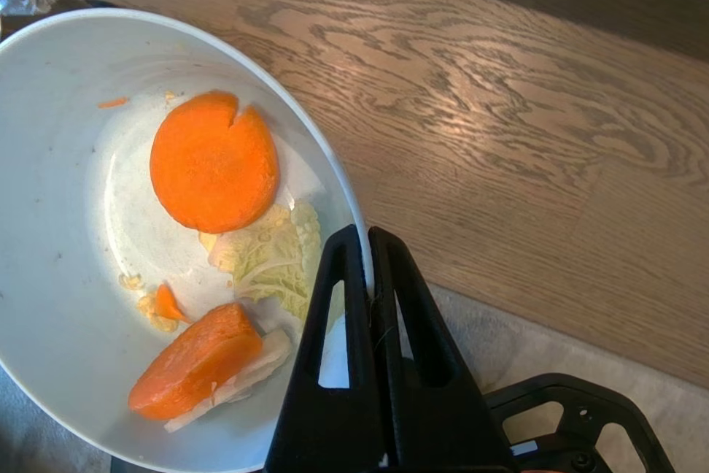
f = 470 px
the scraps physical width ... 1.6 inches
the small round white ceramic dish observed depth ... 5.9 inches
the scraps distance from lens ... 5.6 inches
